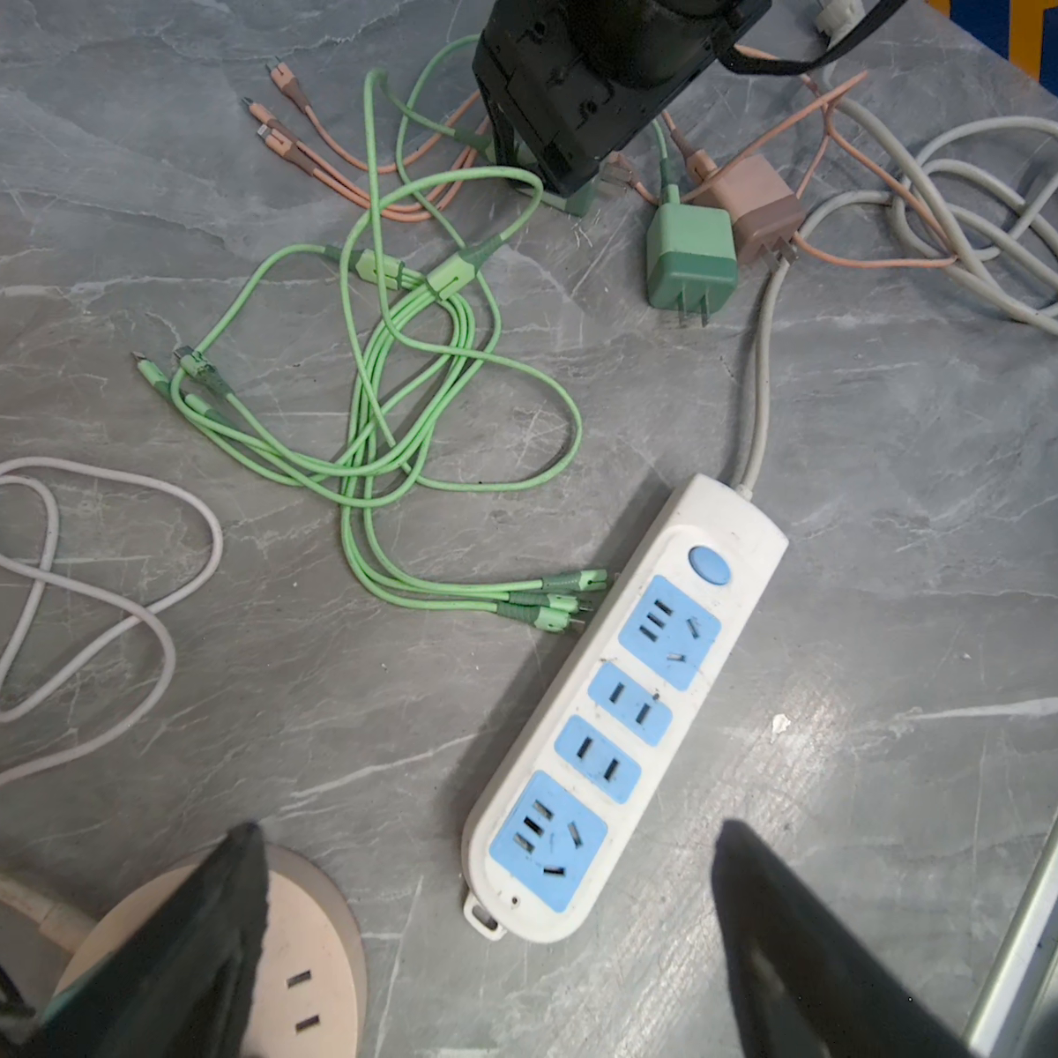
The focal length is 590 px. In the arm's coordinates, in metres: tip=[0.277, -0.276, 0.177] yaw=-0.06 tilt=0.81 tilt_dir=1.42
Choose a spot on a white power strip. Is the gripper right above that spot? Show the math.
White power strip: pixel (629, 705)
Spot straight below the gripper: (449, 786)
Error right in the picture: about 0.070 m
Error up in the picture: about 0.028 m
Picture right, in the arm's axes = (cos(yaw), sin(yaw)) = (cos(-0.06), sin(-0.06)) = (0.998, -0.060)
Picture up, in the arm's axes = (-sin(yaw), cos(yaw)) = (0.060, 0.998)
Move = error right * picture right + error up * picture up = 0.070 * (0.998, -0.060) + 0.028 * (0.060, 0.998) = (0.072, 0.024) m
Goal = tip + move = (0.277, -0.276) + (0.072, 0.024) = (0.349, -0.252) m
Distance to move = sqrt(0.072^2 + 0.024^2) = 0.076 m
Lined up (within 0.02 m)? 0.076 >= 0.02, so no
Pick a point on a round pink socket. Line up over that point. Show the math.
Round pink socket: pixel (309, 972)
Spot straight below the gripper: (449, 786)
Error right in the picture: about -0.047 m
Error up in the picture: about -0.053 m
Picture right, in the arm's axes = (cos(yaw), sin(yaw)) = (cos(-0.06), sin(-0.06)) = (0.998, -0.060)
Picture up, in the arm's axes = (-sin(yaw), cos(yaw)) = (0.060, 0.998)
Move = error right * picture right + error up * picture up = -0.047 * (0.998, -0.060) + (-0.053) * (0.060, 0.998) = (-0.050, -0.050) m
Goal = tip + move = (0.277, -0.276) + (-0.050, -0.050) = (0.227, -0.326) m
Distance to move = sqrt((-0.050)^2 + (-0.050)^2) = 0.071 m
Already lined up (within 0.02 m)? 0.071 >= 0.02, so no
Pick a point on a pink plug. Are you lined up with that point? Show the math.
Pink plug: pixel (755, 205)
Spot straight below the gripper: (449, 786)
Error right in the picture: about 0.159 m
Error up in the picture: about 0.270 m
Picture right, in the arm's axes = (cos(yaw), sin(yaw)) = (cos(-0.06), sin(-0.06)) = (0.998, -0.060)
Picture up, in the arm's axes = (-sin(yaw), cos(yaw)) = (0.060, 0.998)
Move = error right * picture right + error up * picture up = 0.159 * (0.998, -0.060) + 0.270 * (0.060, 0.998) = (0.175, 0.260) m
Goal = tip + move = (0.277, -0.276) + (0.175, 0.260) = (0.452, -0.016) m
Distance to move = sqrt(0.175^2 + 0.260^2) = 0.313 m
Lined up (within 0.02 m)? 0.313 >= 0.02, so no
